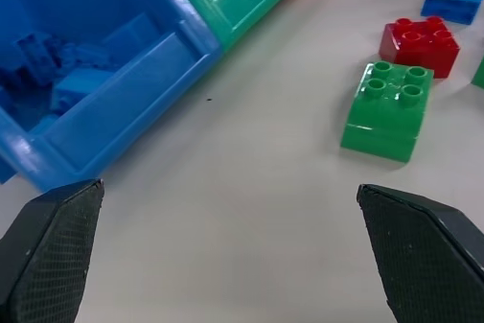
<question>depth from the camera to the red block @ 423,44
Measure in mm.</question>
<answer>Roughly 213 millimetres.</answer>
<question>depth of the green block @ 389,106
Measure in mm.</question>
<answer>Roughly 180 millimetres.</answer>
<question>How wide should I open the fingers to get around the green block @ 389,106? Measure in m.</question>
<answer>0.032 metres or so.</answer>
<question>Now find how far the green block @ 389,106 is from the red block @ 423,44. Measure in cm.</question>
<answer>Estimated: 6.4 centimetres.</answer>
